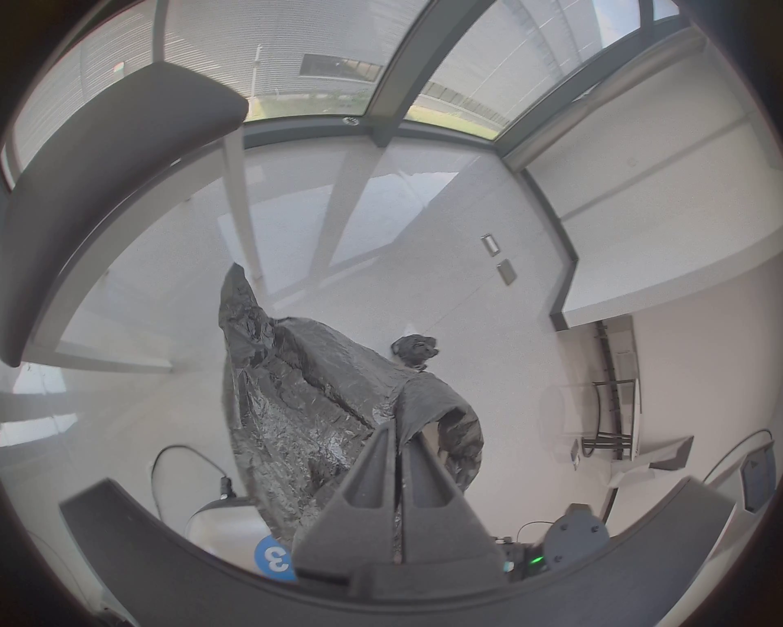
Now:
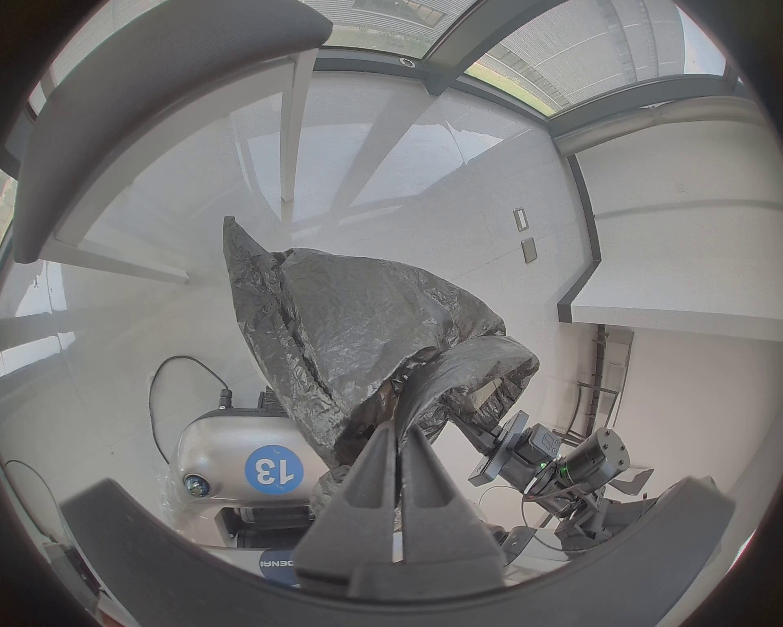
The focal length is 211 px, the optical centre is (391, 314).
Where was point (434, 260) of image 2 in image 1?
[416, 306]
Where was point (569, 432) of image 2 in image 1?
[599, 435]
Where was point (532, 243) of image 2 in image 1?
[508, 264]
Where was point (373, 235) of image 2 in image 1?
[350, 295]
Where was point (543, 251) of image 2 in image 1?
[520, 268]
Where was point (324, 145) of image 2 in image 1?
[288, 215]
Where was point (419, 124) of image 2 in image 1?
[374, 177]
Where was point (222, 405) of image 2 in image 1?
[223, 494]
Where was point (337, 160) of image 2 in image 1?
[303, 228]
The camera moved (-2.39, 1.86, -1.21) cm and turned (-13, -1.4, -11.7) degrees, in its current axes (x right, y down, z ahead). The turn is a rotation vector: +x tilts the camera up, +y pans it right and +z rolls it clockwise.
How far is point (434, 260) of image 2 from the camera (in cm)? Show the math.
Same point in image 1: (416, 306)
Lens distortion: small
Corrected for the turn = (416, 306) rotated by (13, 1.4, 11.7) degrees = (428, 263)
Shift in x = 428 − 434 = -6 px, too small to triangulate
Estimated depth ≈ 69.1 cm
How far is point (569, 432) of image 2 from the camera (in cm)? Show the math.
Same point in image 1: (599, 435)
Lens distortion: too large to triangulate
Estimated depth ≈ 151.0 cm
